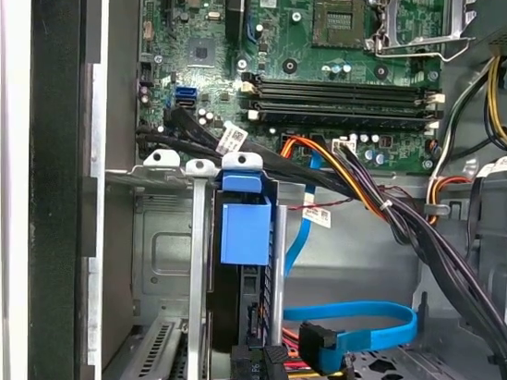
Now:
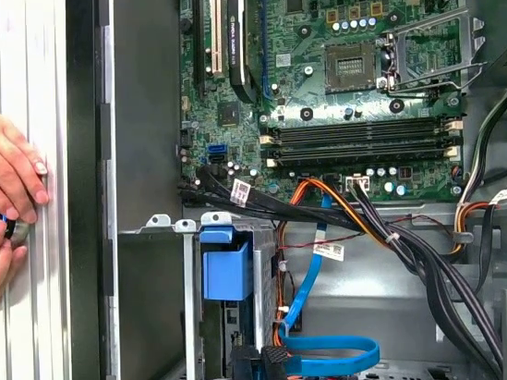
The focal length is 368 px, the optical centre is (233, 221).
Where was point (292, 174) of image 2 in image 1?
[272, 130]
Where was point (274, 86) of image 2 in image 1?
[259, 27]
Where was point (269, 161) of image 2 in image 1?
[251, 112]
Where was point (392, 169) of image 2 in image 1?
[374, 136]
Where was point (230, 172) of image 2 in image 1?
[201, 121]
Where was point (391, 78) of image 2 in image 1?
[378, 40]
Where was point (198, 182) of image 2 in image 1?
[161, 129]
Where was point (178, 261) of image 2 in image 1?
[128, 222]
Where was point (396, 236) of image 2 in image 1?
[390, 203]
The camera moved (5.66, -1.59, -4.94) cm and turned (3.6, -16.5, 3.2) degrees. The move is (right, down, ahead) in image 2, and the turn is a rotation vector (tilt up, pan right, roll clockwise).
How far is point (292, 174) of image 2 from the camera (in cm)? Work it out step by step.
Match in image 1: (272, 130)
Lens distortion: small
With the camera's turn undone = (272, 130) rotated by (-3.6, 16.5, -3.2) degrees = (379, 143)
Parallax in x = 379 - 292 = 87 px
Pixels from centre = 379 - 233 = 146 px
Depth = (focal length * move right - pixels from centre * move ahead) / parallax = (368 * 5.66 - 146 * (-4.94)) / 87 = (2082.88 - (-721.24)) / 87 = 2804.12 / 87 = 32.2 cm
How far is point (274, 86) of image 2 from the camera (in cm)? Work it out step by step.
Match in image 1: (259, 27)
Lens distortion: small
With the camera's turn undone = (259, 27) rotated by (-3.6, 16.5, -3.2) degrees = (357, 41)
Parallax in x = 357 - 274 = 83 px
Pixels from centre = 357 - 233 = 124 px
Depth = (focal length * move right - pixels from centre * move ahead) / parallax = (368 * 5.66 - 124 * (-4.94)) / 83 = (2082.88 - (-612.56)) / 83 = 2695.44 / 83 = 32.5 cm
